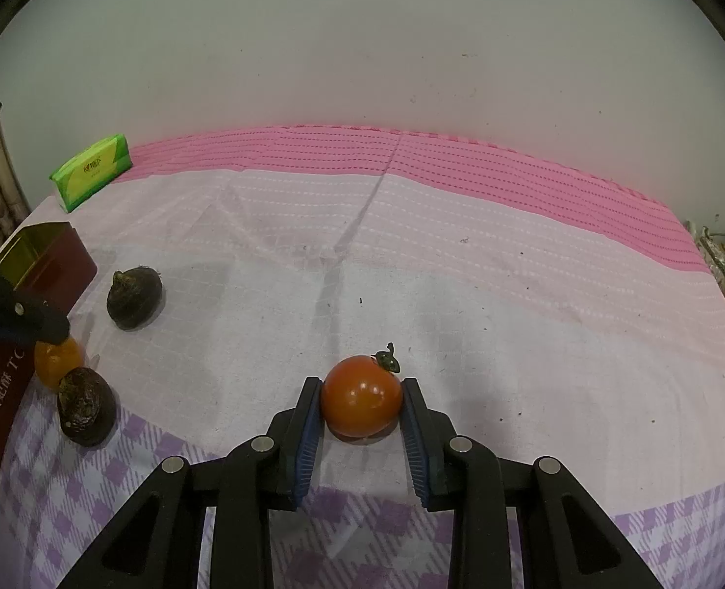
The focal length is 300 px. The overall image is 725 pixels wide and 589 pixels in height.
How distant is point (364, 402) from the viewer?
10.0 cm

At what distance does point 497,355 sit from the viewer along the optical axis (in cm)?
14.0

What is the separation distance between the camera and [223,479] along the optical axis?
5.9cm

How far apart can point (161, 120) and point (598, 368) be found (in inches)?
26.10

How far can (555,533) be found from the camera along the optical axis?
0.129 ft

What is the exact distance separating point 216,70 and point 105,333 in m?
0.412

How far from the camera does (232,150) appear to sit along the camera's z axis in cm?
32.7

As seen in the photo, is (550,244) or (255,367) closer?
(255,367)

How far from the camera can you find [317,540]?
8.3 centimetres

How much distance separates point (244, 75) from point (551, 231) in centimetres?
44.0

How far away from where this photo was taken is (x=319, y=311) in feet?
0.514

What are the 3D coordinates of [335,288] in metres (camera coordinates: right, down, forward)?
(-0.015, -0.003, 0.167)

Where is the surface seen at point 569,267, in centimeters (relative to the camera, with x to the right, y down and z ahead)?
(15.7, -2.2, 19.0)

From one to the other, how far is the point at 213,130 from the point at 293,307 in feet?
1.373

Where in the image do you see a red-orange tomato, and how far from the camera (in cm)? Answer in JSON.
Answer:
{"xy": [361, 401], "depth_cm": 10.0}

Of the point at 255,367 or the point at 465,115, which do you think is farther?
the point at 465,115

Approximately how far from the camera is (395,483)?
100 millimetres

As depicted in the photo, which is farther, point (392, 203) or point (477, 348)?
point (392, 203)
